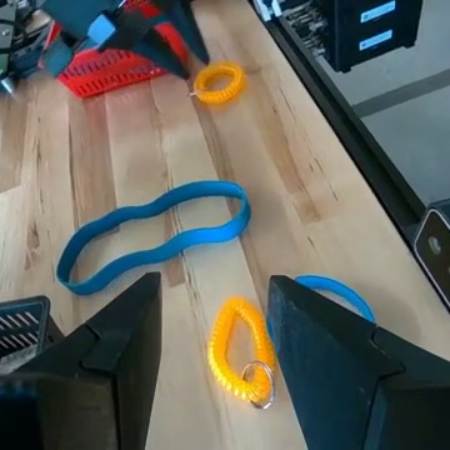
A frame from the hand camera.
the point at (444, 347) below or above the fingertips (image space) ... below
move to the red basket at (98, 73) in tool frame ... left 9.3 centimetres, up 6.4 centimetres, forward 34.9 centimetres
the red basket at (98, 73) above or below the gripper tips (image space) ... above
